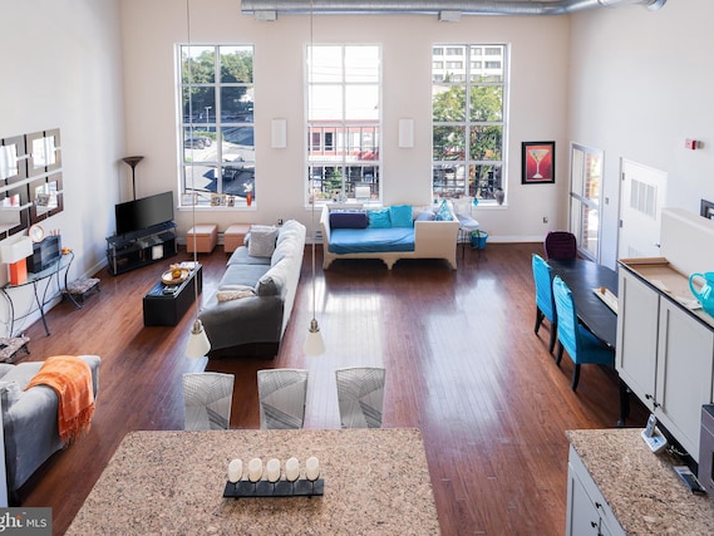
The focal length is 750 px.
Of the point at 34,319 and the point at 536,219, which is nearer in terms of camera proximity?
the point at 34,319

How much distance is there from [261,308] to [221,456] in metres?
4.02

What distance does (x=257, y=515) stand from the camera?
4.08 metres

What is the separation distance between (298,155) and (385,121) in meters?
1.79

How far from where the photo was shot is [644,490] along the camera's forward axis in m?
4.05

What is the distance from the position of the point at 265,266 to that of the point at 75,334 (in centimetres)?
291

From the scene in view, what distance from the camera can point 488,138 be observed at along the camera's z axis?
572 inches

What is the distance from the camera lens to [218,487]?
435 cm

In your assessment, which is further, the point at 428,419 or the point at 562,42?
the point at 562,42

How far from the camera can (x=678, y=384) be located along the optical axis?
3.84 metres

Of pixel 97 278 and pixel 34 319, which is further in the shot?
pixel 97 278

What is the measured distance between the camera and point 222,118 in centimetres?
1433

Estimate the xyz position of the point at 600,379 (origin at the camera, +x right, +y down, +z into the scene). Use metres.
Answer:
(2.68, 1.23, 8.20)

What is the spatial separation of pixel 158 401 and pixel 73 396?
3.96 ft

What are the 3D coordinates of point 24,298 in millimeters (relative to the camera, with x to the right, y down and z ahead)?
(-4295, 389, 9711)

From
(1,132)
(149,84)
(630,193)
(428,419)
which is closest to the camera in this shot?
(428,419)

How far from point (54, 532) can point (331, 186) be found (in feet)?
32.4

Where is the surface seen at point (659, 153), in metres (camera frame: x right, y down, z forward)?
(4.06, -1.53, 9.99)

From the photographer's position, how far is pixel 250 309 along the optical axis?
8.64 meters

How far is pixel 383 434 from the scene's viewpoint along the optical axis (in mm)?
4944

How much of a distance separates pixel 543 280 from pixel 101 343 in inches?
217

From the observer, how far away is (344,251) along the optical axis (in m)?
12.9

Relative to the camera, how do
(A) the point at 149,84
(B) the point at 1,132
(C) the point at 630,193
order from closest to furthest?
(B) the point at 1,132
(C) the point at 630,193
(A) the point at 149,84
